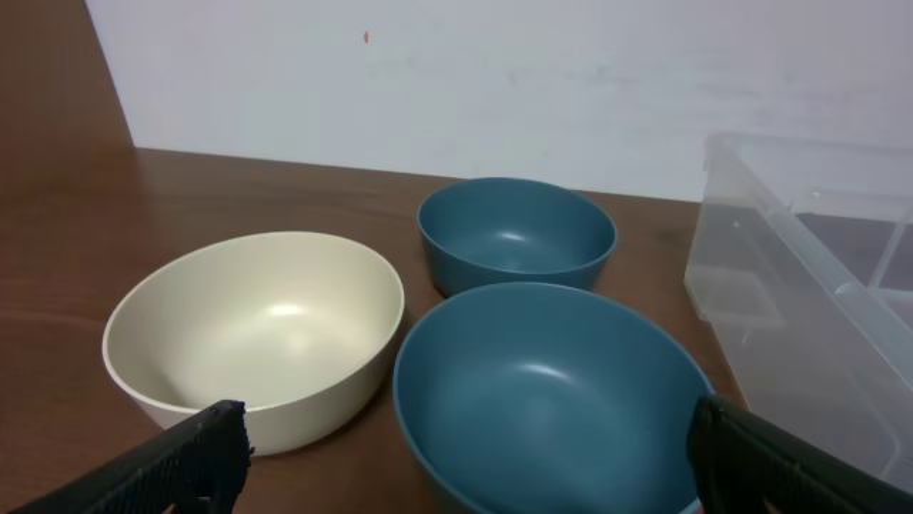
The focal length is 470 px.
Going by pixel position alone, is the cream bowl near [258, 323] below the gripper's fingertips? No.
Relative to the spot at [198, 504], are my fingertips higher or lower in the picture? In the picture, the fingertips appear higher than the spot at [198, 504].
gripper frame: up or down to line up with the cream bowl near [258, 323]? It's down.
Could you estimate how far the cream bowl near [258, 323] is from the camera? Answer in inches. 14 inches, roughly.
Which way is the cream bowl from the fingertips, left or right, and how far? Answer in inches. Roughly 6 inches left.
